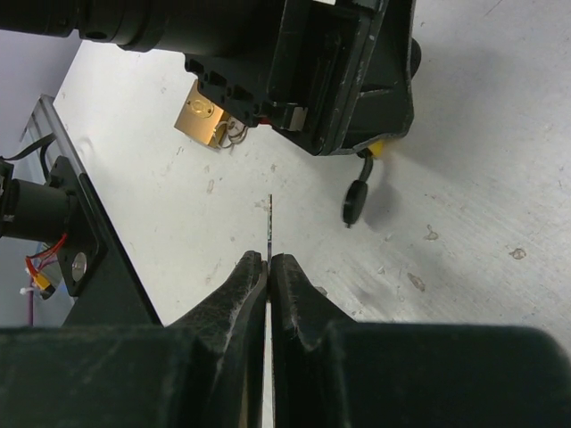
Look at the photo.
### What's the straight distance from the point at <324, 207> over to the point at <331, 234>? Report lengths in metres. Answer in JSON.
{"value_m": 0.018}

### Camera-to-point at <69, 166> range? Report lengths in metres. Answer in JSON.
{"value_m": 0.468}

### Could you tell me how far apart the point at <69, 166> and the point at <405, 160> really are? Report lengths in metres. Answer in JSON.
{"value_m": 0.422}

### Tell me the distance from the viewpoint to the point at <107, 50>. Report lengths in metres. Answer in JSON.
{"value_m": 0.494}

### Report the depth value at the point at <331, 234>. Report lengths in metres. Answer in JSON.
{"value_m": 0.224}

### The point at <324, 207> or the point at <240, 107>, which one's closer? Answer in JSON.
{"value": "point at <240, 107>"}

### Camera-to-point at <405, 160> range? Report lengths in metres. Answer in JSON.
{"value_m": 0.205}

